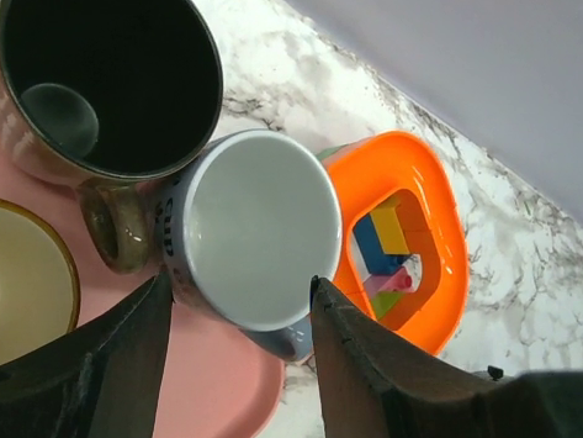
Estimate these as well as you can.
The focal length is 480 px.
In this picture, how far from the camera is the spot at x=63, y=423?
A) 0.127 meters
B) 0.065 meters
B) 0.065 meters
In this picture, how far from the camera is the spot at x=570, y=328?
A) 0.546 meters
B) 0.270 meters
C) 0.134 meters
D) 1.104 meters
A) 0.546 meters
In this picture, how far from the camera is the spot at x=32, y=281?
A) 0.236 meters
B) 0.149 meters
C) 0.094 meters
B) 0.149 meters
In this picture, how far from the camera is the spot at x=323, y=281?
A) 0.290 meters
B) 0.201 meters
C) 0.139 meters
C) 0.139 meters
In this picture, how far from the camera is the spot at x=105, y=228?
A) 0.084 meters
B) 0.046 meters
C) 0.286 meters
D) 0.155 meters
D) 0.155 meters
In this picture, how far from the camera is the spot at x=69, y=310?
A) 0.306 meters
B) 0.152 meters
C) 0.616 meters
B) 0.152 meters
